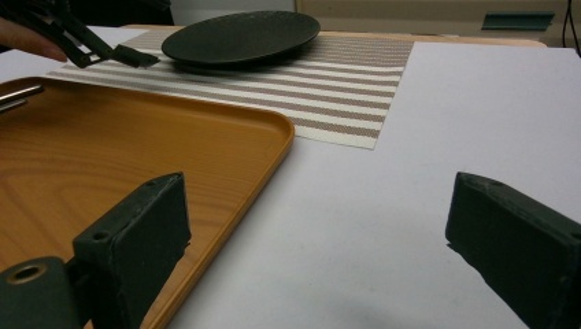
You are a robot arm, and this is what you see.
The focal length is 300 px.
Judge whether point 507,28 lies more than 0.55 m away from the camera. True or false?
true
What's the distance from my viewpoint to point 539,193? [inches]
The camera is 6.8 in from point 539,193.
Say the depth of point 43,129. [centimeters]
Estimated at 27.4 cm.
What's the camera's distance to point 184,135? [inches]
Maybe 9.7 in.
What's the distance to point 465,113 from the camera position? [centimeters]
I'd estimate 24.5 cm.
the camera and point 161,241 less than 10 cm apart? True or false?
true
